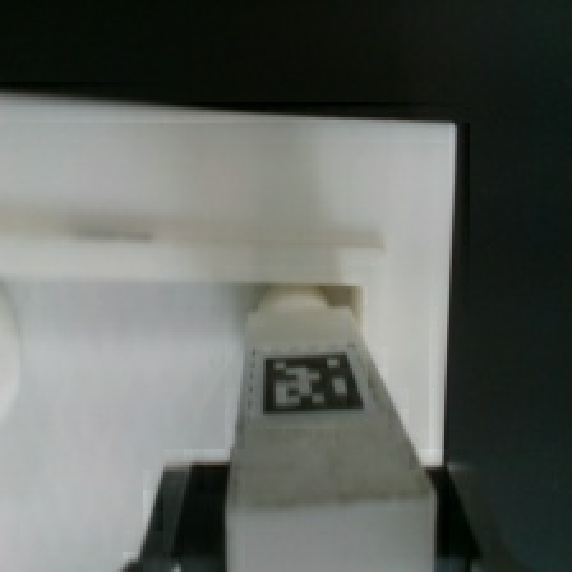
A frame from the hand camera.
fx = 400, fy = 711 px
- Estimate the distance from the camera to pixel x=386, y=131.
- 120 mm.
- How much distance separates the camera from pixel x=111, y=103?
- 117 mm.
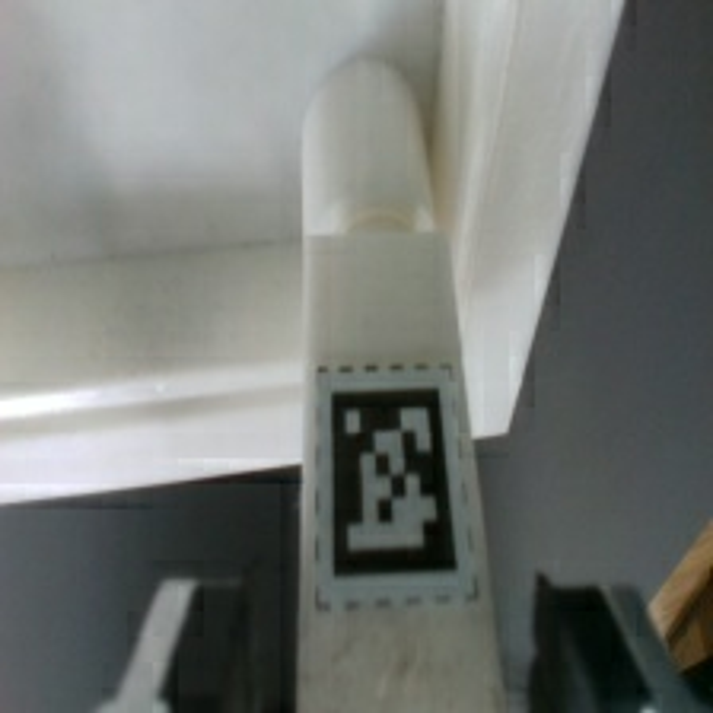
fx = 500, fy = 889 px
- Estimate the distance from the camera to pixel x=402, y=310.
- 103 mm.
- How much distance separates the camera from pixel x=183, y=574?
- 264 mm.
